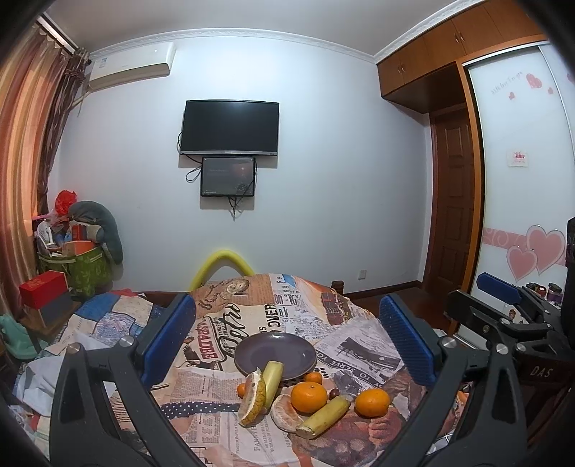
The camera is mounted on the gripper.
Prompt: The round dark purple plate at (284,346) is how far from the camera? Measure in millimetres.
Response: ~516 millimetres

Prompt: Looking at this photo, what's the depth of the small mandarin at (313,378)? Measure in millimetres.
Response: ~372 millimetres

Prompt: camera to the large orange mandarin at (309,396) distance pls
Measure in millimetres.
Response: ~303 millimetres

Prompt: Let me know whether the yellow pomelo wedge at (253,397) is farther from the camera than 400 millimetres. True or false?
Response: false

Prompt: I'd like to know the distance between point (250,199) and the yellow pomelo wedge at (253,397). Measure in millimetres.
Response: ~1482 millimetres

